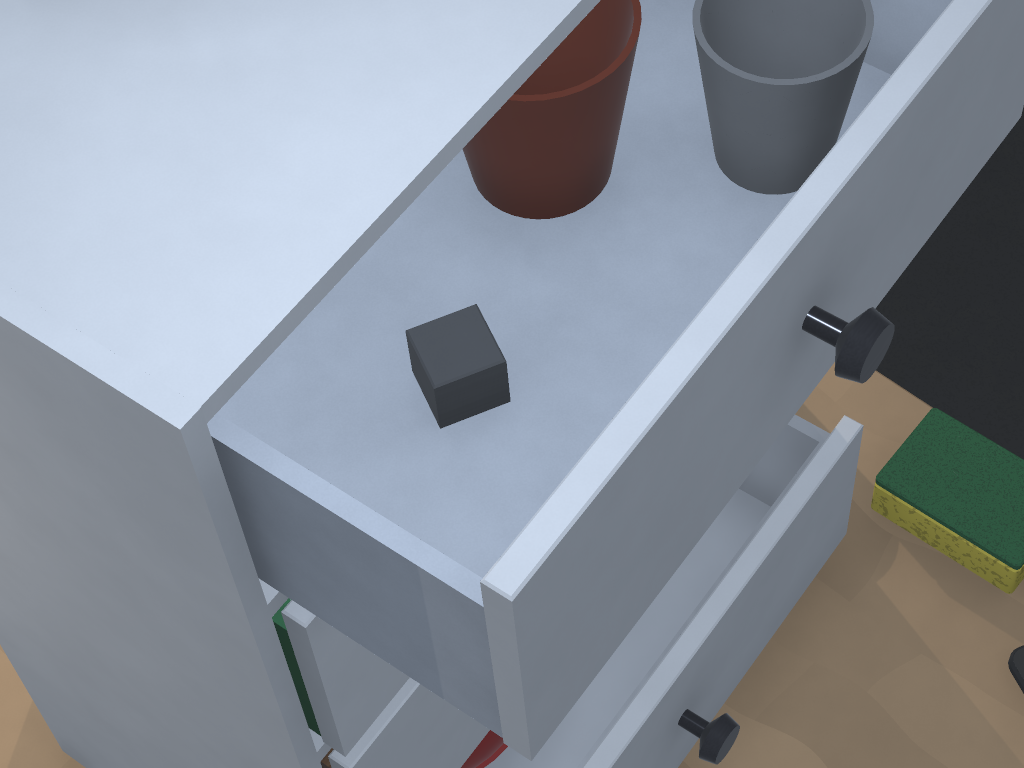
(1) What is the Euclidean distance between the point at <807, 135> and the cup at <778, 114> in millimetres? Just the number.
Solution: 22
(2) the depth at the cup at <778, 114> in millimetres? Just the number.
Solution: 791
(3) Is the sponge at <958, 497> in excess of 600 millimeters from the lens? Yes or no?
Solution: yes
